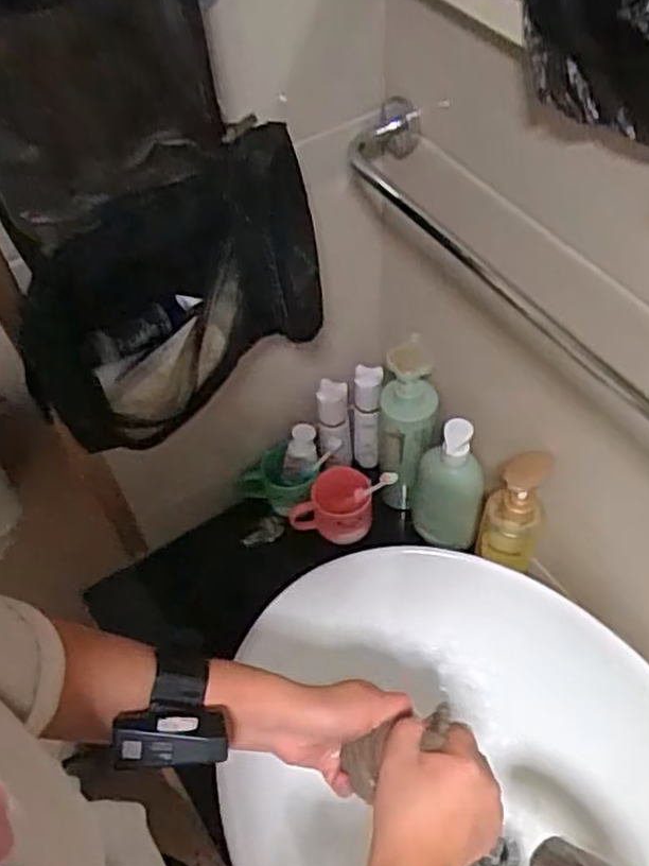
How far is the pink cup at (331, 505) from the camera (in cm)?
94.4
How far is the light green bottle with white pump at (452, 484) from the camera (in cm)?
88.0
